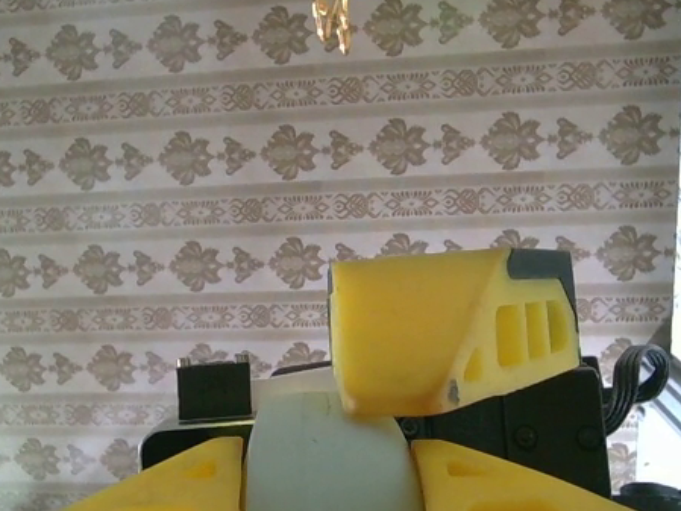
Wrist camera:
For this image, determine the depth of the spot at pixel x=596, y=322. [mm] 743 millimeters
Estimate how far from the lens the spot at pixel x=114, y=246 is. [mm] 785 millimeters
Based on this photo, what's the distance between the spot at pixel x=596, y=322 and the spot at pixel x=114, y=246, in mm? 630 millimeters
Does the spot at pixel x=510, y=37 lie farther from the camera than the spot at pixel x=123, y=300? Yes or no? no
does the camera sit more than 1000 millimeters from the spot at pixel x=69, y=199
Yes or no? no
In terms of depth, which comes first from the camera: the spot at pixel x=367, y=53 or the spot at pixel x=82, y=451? the spot at pixel x=367, y=53
